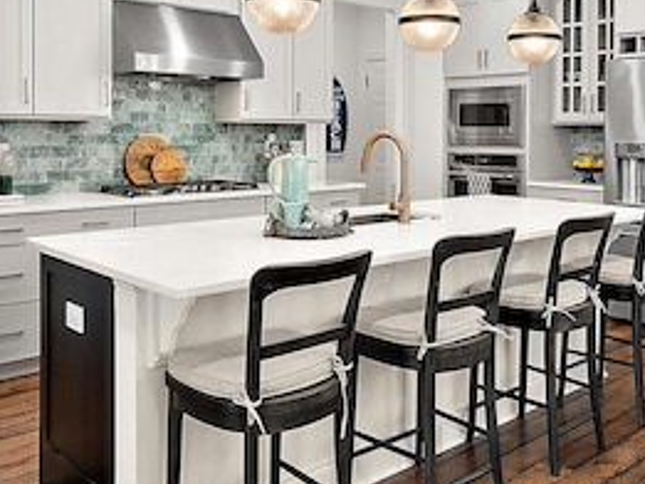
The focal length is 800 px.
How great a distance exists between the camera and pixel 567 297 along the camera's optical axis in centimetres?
324

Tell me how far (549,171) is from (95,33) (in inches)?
141

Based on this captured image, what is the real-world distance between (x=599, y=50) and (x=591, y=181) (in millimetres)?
1003

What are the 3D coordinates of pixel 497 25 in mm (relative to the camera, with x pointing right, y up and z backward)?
(1398, 1720, -6135)

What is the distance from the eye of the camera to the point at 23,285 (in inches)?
165

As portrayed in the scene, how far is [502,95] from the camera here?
614 cm

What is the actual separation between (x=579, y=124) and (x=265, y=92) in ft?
8.16

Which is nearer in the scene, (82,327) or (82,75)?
(82,327)

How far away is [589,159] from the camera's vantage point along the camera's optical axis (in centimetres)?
600

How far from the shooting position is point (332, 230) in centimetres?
294

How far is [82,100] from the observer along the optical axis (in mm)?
4618

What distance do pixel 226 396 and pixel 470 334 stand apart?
3.17ft

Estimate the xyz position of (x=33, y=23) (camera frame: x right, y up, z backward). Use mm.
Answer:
(-1595, 1216, -4371)

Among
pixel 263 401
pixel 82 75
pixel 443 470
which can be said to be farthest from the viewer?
pixel 82 75

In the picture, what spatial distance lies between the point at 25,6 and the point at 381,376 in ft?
9.34

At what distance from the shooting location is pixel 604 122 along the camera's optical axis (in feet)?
18.3

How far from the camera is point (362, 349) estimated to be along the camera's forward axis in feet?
9.18

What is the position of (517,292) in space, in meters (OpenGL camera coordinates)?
(0.77, -0.19, -3.18)

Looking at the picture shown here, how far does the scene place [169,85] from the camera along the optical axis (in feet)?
17.5

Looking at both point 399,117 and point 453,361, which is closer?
point 453,361

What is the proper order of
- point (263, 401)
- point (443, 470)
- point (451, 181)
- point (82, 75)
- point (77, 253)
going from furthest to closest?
point (451, 181), point (82, 75), point (443, 470), point (77, 253), point (263, 401)

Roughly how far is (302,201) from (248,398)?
0.99 m

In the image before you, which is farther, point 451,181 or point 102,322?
point 451,181
